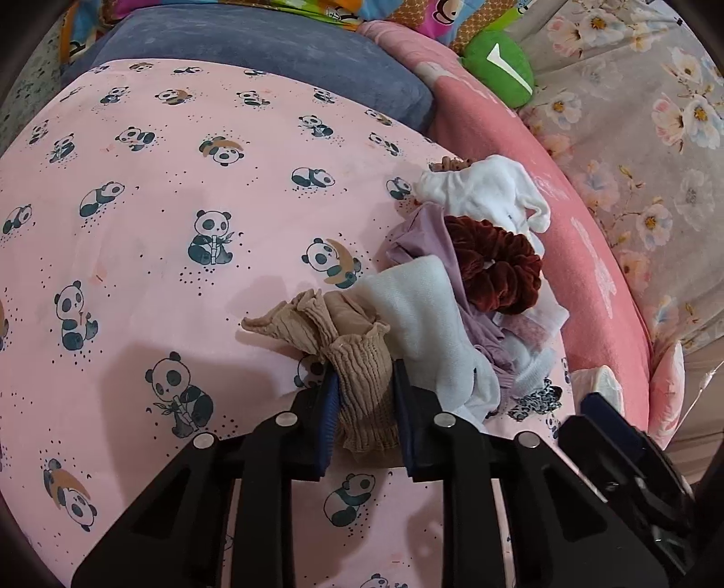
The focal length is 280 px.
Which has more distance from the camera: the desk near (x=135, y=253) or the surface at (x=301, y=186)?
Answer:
the surface at (x=301, y=186)
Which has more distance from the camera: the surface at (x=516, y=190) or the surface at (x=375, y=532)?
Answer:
the surface at (x=516, y=190)
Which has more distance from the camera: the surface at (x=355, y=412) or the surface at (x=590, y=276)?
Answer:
the surface at (x=590, y=276)
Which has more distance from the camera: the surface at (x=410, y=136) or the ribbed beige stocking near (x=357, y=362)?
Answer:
the surface at (x=410, y=136)
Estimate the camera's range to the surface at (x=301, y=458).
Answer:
2.6 inches
